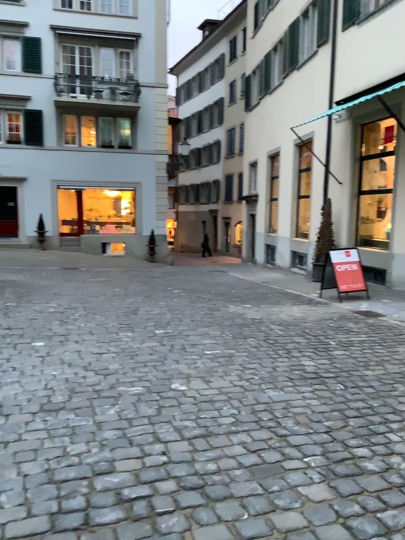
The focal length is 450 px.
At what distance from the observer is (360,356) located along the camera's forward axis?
176 inches

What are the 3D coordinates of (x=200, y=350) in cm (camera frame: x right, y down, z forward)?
(-1, 87, 453)

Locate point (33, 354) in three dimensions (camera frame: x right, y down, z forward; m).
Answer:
(-1.53, 0.82, 4.09)

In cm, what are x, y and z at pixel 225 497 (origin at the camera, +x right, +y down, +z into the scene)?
(11, 109, 210)

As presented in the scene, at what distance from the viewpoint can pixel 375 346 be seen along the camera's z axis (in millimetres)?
4859

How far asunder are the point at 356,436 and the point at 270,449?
60 cm

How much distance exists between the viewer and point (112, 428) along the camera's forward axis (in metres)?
2.74

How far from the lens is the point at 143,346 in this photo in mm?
4570

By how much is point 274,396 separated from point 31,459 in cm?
177

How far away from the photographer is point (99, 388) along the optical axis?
11.1 ft

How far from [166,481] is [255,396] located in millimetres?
1301

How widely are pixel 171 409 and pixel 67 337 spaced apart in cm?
204

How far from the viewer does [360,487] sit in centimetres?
224

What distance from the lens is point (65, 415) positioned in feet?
9.45

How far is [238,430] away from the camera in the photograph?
279cm

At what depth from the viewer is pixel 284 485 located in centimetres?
222
